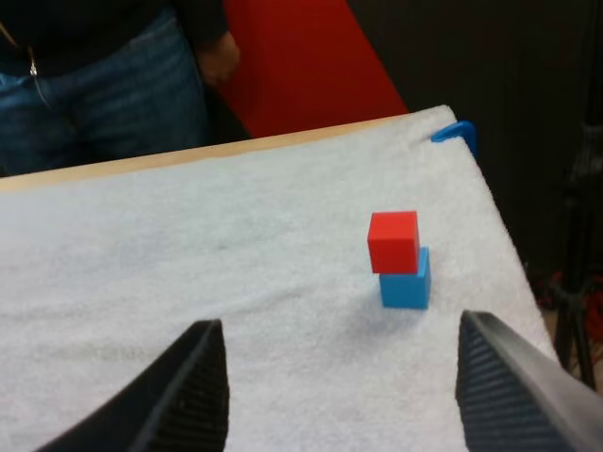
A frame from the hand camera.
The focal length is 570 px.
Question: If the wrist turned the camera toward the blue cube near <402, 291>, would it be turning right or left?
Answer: right

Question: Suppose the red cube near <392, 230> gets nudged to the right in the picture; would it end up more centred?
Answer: no

